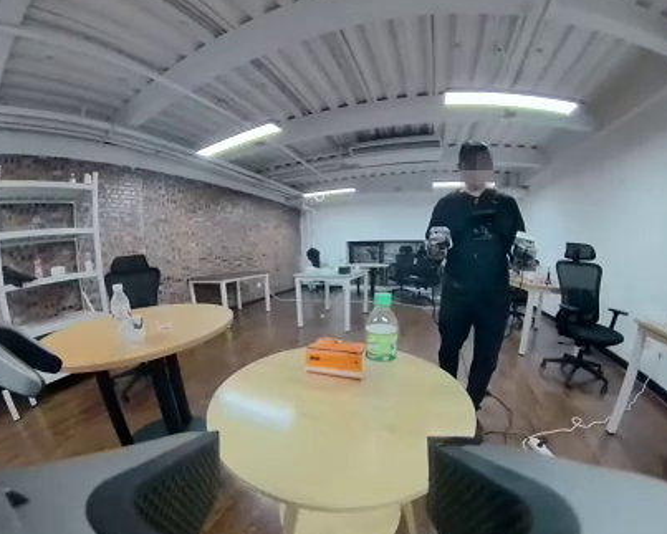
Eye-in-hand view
* **camera depth of the spot at (x=295, y=93):** 2.80 m
* **farther from viewpoint the spot at (x=182, y=442) vs the spot at (x=158, y=217):** the spot at (x=158, y=217)
* **the spot at (x=292, y=316) or the spot at (x=225, y=143) in front:** the spot at (x=225, y=143)
* **the spot at (x=355, y=275) range from camera:** 3.34 m
* **distance between the spot at (x=295, y=93) and the spot at (x=182, y=442):** 3.52 m
* **camera-to-spot at (x=116, y=200) distance:** 2.59 m
